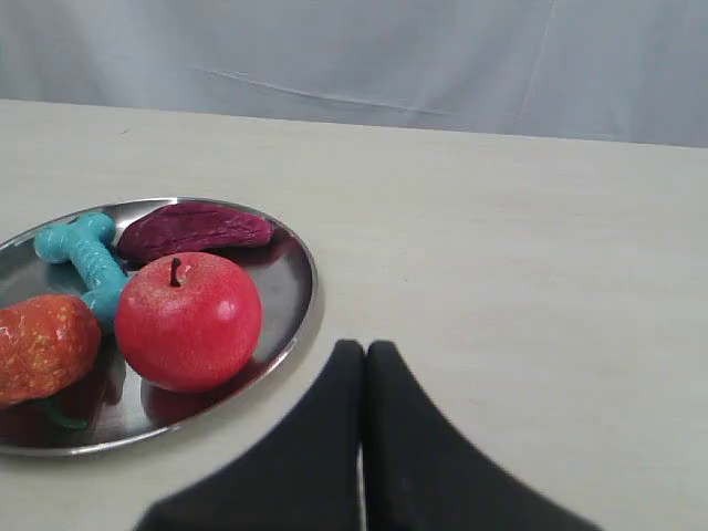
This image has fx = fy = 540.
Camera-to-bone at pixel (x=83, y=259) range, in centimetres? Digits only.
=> 41.1
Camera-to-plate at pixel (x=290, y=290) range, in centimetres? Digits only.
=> 41.1
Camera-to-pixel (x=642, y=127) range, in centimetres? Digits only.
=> 104.6
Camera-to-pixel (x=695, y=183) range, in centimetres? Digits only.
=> 57.5
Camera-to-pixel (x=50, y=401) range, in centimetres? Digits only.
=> 32.7
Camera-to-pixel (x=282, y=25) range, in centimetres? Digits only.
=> 106.4
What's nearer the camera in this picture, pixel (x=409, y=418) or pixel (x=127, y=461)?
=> pixel (x=409, y=418)
